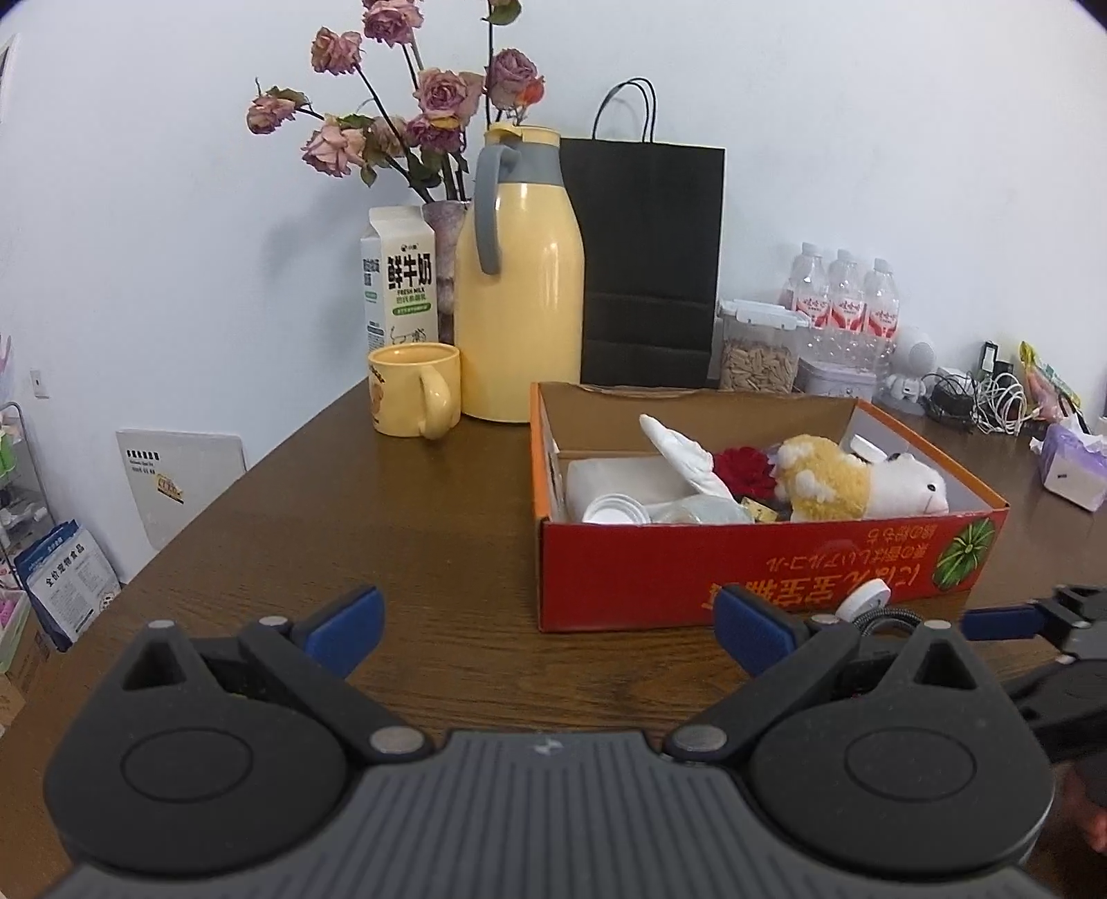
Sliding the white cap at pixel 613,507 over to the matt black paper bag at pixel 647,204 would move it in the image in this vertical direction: up.
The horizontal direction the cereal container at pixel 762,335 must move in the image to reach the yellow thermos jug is left.
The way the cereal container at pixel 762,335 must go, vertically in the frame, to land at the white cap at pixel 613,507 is down.
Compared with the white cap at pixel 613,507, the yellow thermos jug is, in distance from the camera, farther.
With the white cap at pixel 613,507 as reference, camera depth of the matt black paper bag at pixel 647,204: farther.
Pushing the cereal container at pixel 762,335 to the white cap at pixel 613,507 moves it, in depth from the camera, closer
